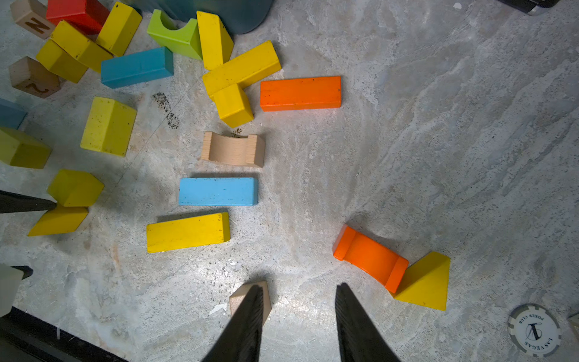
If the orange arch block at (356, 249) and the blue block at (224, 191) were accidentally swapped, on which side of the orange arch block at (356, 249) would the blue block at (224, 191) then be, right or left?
Right.
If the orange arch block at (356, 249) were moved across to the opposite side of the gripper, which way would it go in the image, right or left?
Left.
